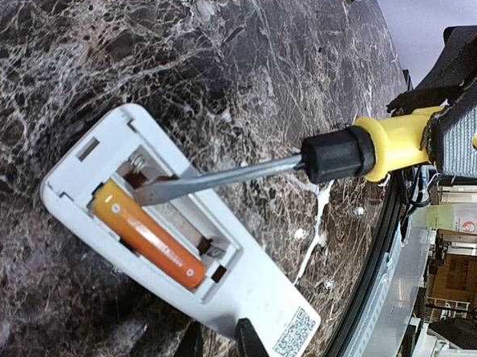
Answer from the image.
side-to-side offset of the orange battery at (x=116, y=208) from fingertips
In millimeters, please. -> left: 27 millimeters
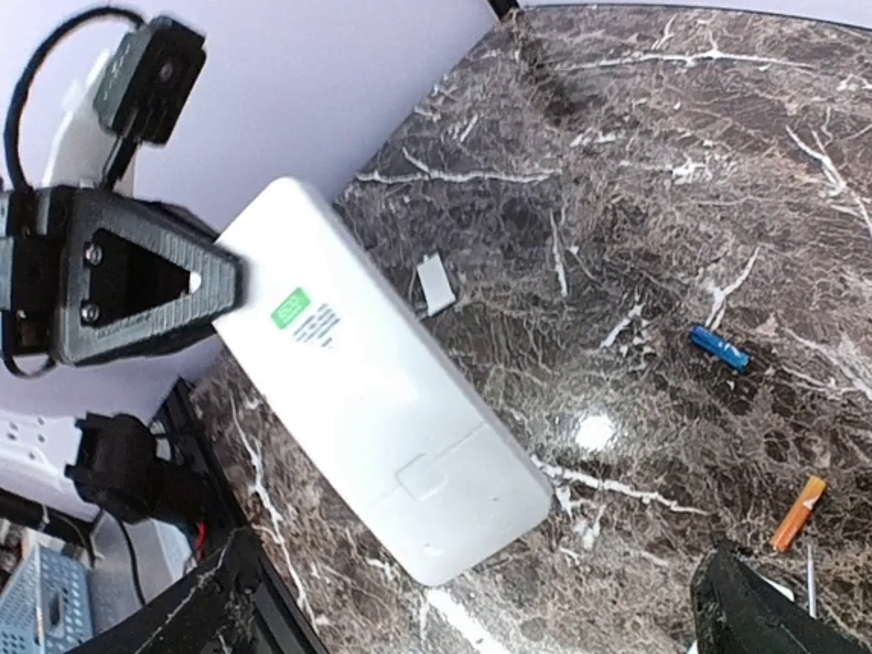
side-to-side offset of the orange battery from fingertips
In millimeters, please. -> right: 167 millimeters
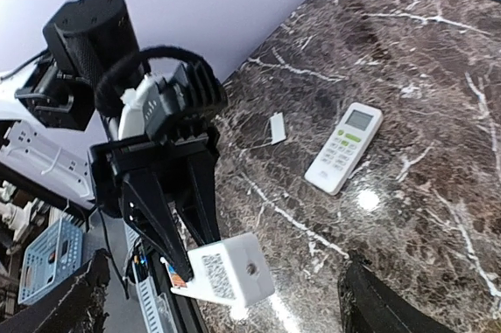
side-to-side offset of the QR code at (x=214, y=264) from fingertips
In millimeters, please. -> left: 5 millimeters
